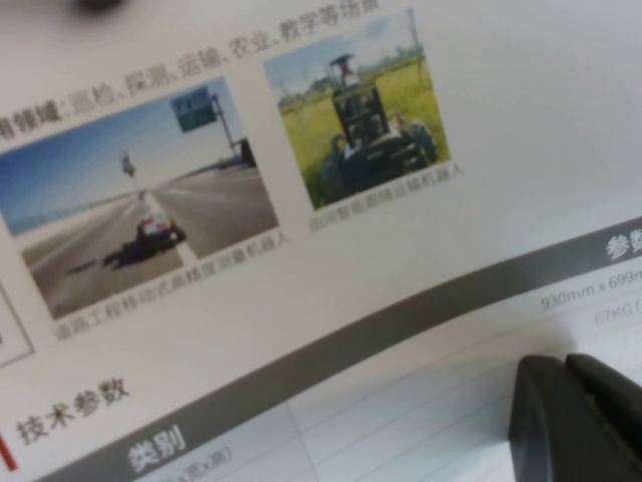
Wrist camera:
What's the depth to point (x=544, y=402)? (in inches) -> About 4 in from the camera.
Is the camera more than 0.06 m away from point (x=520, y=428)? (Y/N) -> Y
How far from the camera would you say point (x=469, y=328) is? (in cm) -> Roughly 11 cm.
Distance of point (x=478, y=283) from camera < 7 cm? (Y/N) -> N
